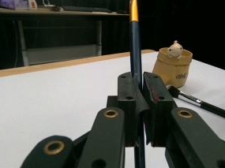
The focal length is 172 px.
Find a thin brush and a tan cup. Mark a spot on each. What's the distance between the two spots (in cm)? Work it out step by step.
Thin brush: pixel (135, 50), depth ≈ 11.1 cm
Tan cup: pixel (172, 68), depth ≈ 36.3 cm
Gap in the image plane ≈ 9.9 cm
Depth gap = 36.3 - 11.1 = 25.2 cm
Straight-line distance = √(gap in the image plane² + depth gap²) = √(9.9² + 25.2²) = 27.1 cm
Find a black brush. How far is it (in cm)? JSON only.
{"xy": [208, 107], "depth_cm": 31.7}
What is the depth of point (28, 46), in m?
1.63
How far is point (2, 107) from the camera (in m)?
0.29
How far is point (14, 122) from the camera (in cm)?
25.6
